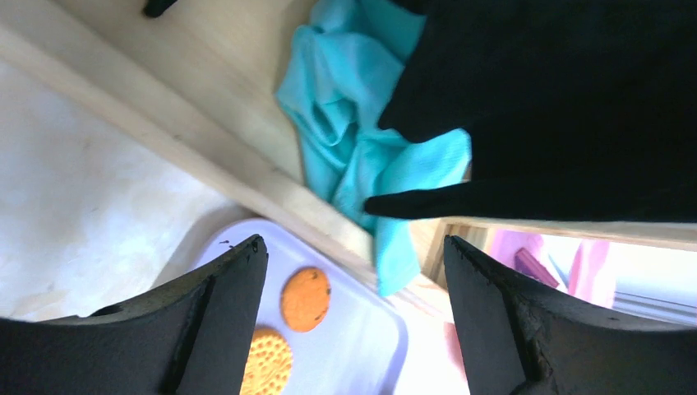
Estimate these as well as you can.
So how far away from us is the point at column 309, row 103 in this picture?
21.2 centimeters
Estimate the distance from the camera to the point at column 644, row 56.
9.6 centimeters
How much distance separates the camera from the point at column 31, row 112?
14.9 centimeters
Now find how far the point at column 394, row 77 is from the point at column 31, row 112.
17.1 centimeters
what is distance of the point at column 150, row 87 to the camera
13.5 centimeters
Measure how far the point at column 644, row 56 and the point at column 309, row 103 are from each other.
15.8 centimeters
